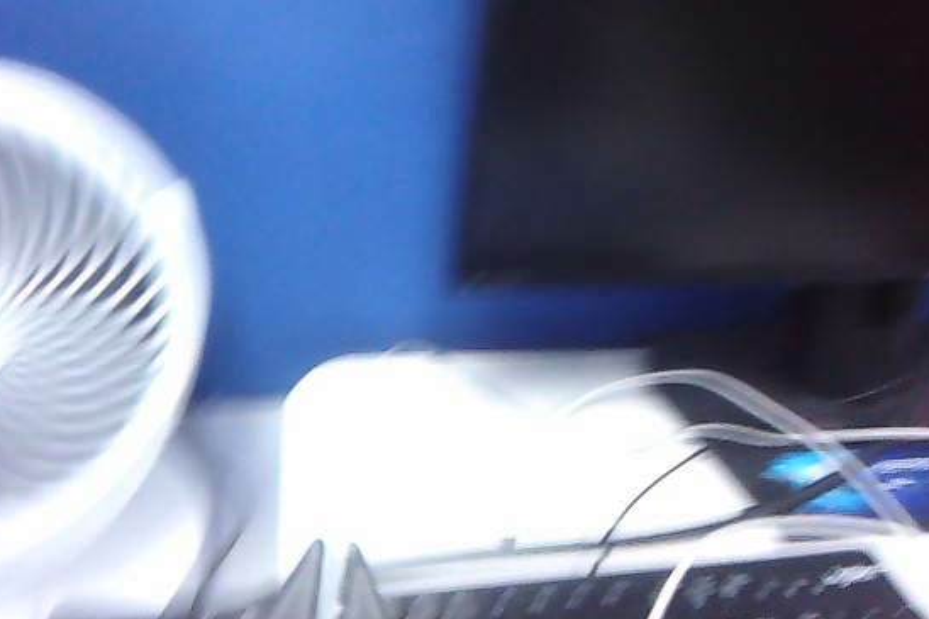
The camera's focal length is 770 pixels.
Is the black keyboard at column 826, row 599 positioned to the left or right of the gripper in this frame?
Right, no doubt.

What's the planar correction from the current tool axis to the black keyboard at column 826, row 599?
Move the gripper 0.223 m right and 0.275 m down.

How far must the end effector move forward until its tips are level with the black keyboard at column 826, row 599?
0.198 m forward.

